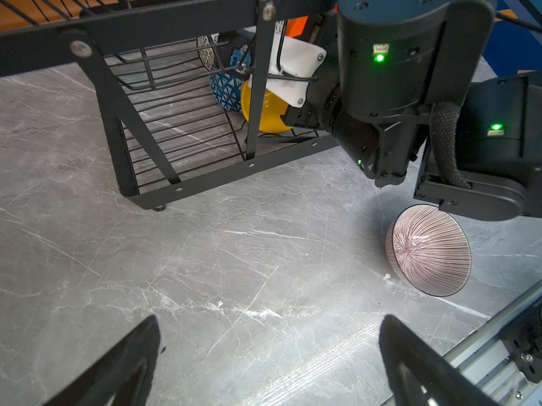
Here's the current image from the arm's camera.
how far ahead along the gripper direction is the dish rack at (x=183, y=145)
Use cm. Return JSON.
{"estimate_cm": 28.8}

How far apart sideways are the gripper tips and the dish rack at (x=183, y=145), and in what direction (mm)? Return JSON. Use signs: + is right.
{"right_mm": -139}

